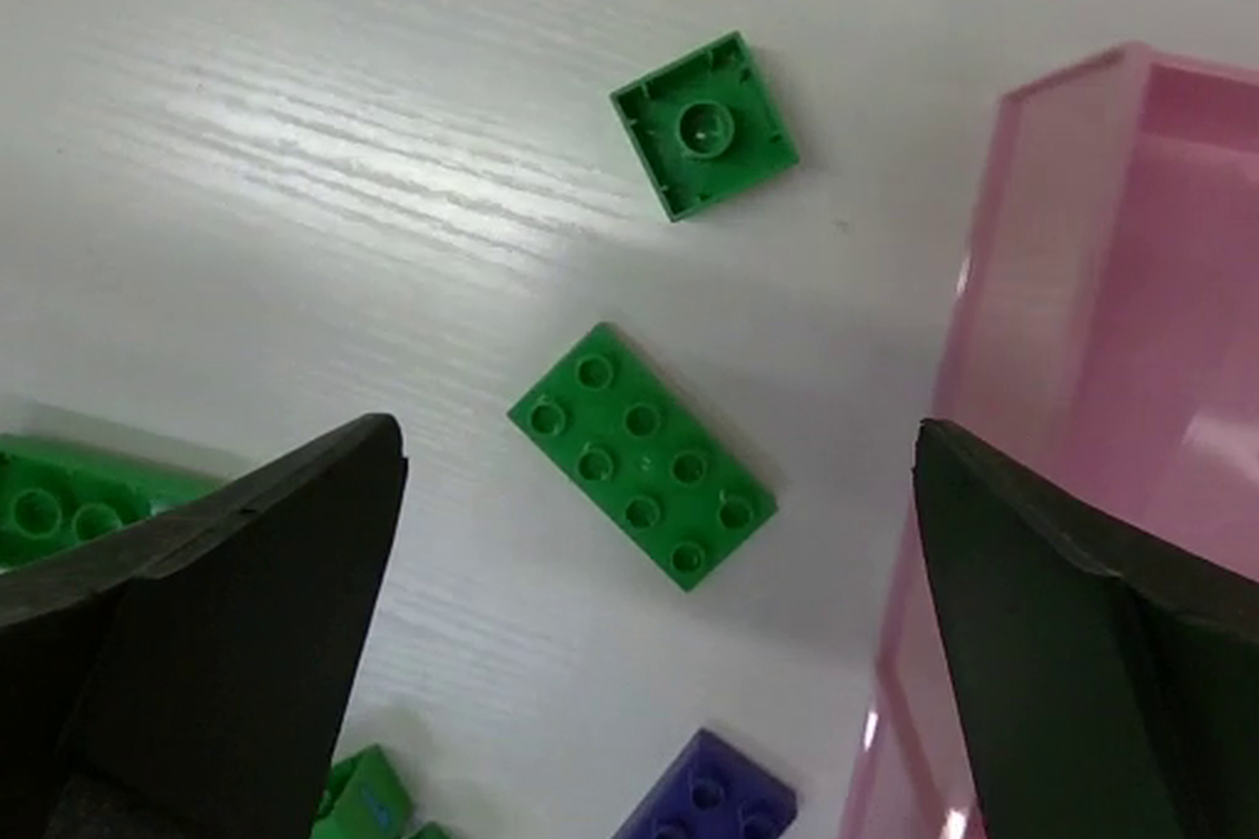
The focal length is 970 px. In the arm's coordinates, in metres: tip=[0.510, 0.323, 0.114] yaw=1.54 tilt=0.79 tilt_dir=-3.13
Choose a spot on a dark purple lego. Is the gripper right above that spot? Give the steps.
Dark purple lego: at (716, 810)
Going straight down, the gripper lands at: (687, 361)
Offset right in the image ≈ 0.008 m
Offset up in the image ≈ -0.114 m
Image right, in the arm's axes = (cos(yaw), sin(yaw)) = (cos(1.54), sin(1.54)) = (0.031, 1.000)
Image up, in the arm's axes = (-sin(yaw), cos(yaw)) = (-1.000, 0.031)
Move = offset right × image right + offset up × image up = 0.008 × (0.031, 1.000) + (-0.114) × (-1.000, 0.031) = (0.114, 0.004) m
New position = tip + move = (0.510, 0.323) + (0.114, 0.004) = (0.624, 0.327) m
Length of the move = √(0.114² + 0.004²) = 0.114 m
Lined up (within 0.02 m)? 0.114 ≥ 0.02, so no
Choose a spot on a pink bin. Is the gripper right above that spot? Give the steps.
Pink bin: at (1205, 332)
Going straight down, the gripper lands at: (687, 361)
Offset right in the image ≈ 0.127 m
Offset up in the image ≈ 0.008 m
Image right, in the arm's axes = (cos(yaw), sin(yaw)) = (cos(1.54), sin(1.54)) = (0.031, 1.000)
Image up, in the arm's axes = (-sin(yaw), cos(yaw)) = (-1.000, 0.031)
Move = offset right × image right + offset up × image up = 0.127 × (0.031, 1.000) + 0.008 × (-1.000, 0.031) = (-0.004, 0.127) m
New position = tip + move = (0.510, 0.323) + (-0.004, 0.127) = (0.506, 0.450) m
Length of the move = √((-0.004)² + 0.127²) = 0.127 m
Lined up (within 0.02 m)? 0.127 ≥ 0.02, so no
